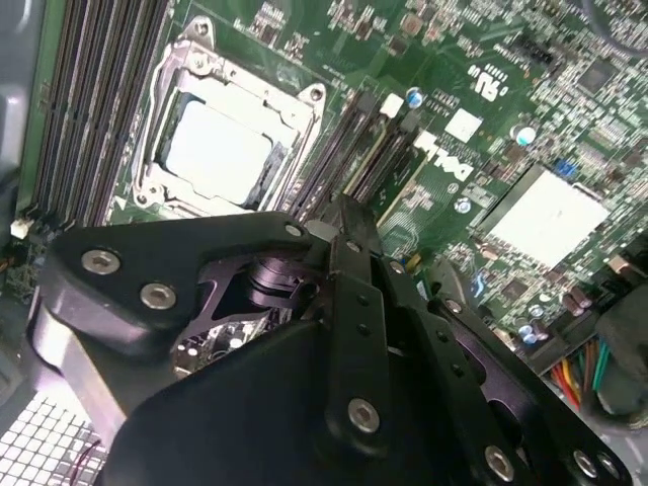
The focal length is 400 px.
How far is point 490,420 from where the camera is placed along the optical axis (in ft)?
0.252

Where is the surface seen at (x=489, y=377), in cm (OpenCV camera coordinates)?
(4.5, 3.7, 10.7)

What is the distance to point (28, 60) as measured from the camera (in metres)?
0.178

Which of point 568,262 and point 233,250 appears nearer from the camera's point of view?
point 233,250

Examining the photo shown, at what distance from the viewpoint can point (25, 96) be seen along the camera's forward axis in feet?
0.618

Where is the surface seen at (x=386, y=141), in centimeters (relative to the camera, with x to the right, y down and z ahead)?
(2.9, -4.6, 18.5)

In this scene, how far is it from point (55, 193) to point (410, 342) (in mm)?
207

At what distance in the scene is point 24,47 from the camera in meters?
0.173

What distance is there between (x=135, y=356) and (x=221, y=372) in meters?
0.015

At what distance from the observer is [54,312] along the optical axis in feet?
0.227

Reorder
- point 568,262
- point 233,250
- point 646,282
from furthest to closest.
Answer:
point 568,262, point 646,282, point 233,250

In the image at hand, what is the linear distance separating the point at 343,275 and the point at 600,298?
0.196 m

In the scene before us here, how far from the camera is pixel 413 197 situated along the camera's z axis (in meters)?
0.208

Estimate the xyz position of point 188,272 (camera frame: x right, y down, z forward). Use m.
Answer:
(-0.027, 0.007, 0.081)

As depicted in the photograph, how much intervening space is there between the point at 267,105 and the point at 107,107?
7.7 centimetres

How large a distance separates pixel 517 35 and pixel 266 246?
0.472ft

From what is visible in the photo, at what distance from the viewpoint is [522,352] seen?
25.2 cm

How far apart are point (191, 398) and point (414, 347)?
2.16 inches

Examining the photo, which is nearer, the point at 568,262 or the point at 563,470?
the point at 563,470

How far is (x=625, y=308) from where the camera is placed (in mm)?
200

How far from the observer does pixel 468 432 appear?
0.231 feet

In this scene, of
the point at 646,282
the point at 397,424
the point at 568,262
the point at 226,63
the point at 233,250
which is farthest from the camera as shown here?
the point at 568,262
